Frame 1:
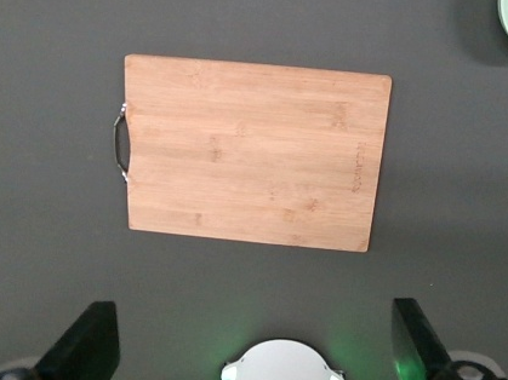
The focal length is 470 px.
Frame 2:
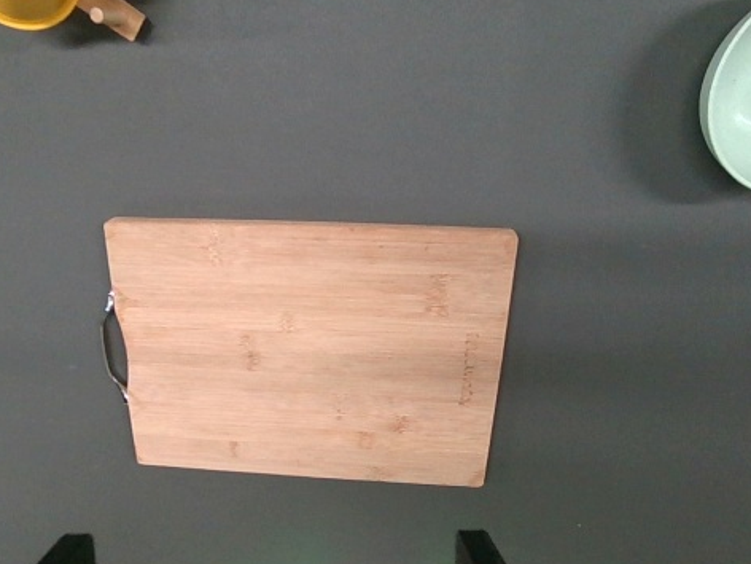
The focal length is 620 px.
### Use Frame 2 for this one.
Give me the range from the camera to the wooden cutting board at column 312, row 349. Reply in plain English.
About 52.8 cm from the camera.

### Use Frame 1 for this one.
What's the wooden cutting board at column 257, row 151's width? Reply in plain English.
Probably around 32.6 cm.

